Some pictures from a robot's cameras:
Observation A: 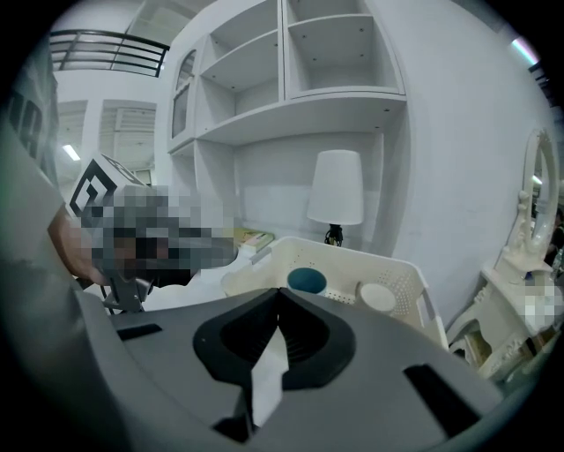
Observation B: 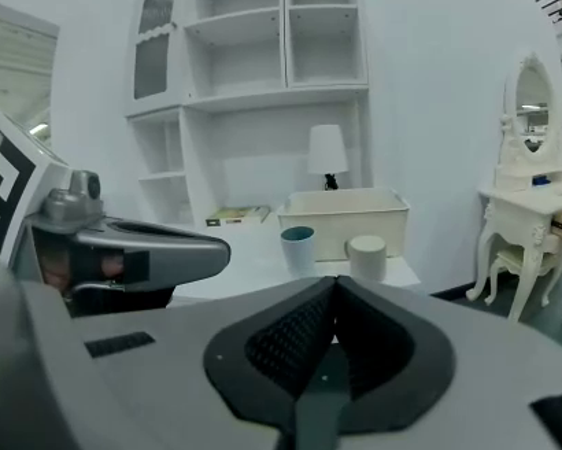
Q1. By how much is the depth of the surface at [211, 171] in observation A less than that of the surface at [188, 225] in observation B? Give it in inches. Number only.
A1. 16.4

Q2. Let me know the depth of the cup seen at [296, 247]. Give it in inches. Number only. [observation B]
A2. 17.7

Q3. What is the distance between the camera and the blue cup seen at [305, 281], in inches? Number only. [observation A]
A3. 10.6

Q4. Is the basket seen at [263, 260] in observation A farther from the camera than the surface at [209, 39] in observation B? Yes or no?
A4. no

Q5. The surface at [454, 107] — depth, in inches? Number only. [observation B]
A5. 27.0

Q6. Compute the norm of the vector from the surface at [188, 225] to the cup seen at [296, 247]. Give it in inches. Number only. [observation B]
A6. 27.3

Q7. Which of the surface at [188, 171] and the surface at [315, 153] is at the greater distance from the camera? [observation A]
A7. surface at [188, 171]

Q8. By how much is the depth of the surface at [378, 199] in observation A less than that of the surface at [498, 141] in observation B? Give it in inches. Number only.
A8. 9.3

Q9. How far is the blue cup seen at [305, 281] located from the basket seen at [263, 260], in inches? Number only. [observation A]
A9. 4.3

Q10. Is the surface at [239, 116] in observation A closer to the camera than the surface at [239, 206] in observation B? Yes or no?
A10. yes

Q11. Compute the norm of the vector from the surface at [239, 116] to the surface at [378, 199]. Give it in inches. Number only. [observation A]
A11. 22.5

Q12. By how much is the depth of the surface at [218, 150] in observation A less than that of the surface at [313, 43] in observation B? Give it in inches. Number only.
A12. 6.0

